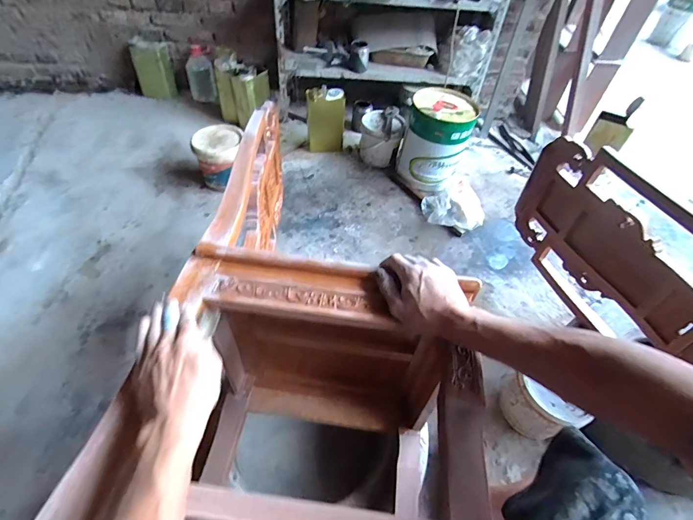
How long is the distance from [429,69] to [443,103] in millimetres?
412

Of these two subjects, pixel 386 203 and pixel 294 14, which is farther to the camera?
pixel 294 14

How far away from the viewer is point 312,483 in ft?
2.848

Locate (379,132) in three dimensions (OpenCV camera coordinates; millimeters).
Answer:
(133, -516, 1515)

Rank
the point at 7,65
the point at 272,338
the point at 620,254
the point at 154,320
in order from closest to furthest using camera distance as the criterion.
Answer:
1. the point at 154,320
2. the point at 272,338
3. the point at 620,254
4. the point at 7,65

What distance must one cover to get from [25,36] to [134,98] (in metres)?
0.518

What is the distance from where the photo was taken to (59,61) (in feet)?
6.001

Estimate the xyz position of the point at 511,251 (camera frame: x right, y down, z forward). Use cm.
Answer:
(62.2, -3.2, 141.0)

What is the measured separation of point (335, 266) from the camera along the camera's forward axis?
54.0cm

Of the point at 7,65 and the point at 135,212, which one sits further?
the point at 7,65

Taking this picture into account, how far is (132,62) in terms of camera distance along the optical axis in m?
1.825

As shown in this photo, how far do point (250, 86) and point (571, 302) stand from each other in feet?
4.895

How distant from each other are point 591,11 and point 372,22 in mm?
983

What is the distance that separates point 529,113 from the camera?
1963 millimetres

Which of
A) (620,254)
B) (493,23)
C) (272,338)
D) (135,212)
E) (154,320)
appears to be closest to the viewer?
(154,320)

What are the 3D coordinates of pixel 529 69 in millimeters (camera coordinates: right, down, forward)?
(906, -939, 1844)

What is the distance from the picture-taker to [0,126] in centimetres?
164.7

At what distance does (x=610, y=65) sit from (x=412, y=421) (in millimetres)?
1934

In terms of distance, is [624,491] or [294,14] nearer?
[624,491]

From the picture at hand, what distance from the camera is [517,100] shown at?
77.48 inches

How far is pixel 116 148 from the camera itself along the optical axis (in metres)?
1.627

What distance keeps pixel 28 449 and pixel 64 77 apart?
1827 millimetres

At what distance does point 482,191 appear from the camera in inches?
65.38
